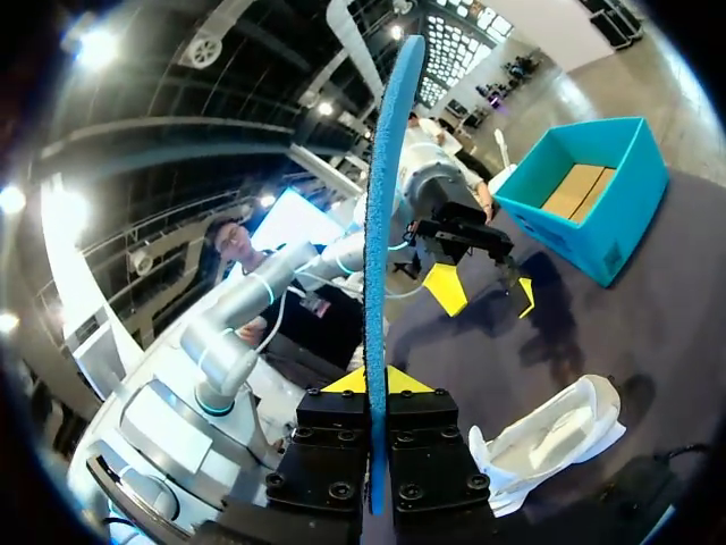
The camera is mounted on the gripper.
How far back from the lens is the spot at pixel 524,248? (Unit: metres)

0.542 m

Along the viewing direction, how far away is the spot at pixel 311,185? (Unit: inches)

262.7 in

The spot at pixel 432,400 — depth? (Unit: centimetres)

7.9 cm

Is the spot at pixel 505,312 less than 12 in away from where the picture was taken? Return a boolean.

false

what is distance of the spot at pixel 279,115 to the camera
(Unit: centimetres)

488.9 cm

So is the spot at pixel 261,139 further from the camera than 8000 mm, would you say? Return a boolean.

false

